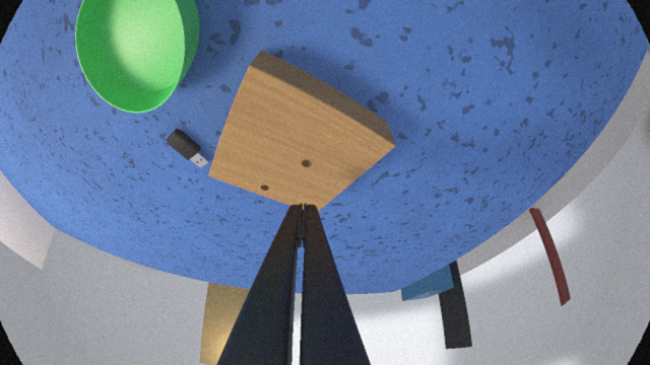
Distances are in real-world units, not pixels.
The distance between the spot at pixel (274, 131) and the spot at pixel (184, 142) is 7.6 centimetres.
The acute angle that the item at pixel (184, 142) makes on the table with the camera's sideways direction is 62°.
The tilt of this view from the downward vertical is 51°.
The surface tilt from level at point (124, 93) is 80°.
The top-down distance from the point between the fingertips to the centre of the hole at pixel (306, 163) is 0.9 centimetres.
